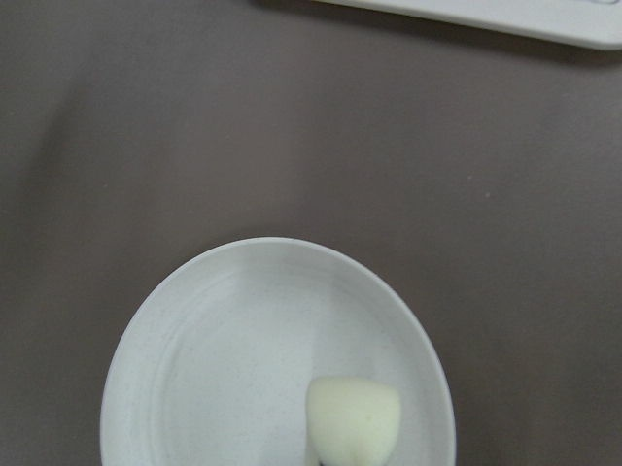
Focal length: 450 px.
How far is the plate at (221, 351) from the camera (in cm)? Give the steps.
True size ≈ 18.6 cm
Edge pixels: (116, 351), (433, 351)
Size in the image = 433 − 116 = 317 px
Depth = focal length × true size ÷ size in the image = 450 × 18.6 ÷ 317 = 26.4 cm
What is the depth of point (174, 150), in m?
0.33
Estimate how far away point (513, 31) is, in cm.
27.8
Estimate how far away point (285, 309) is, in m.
0.27
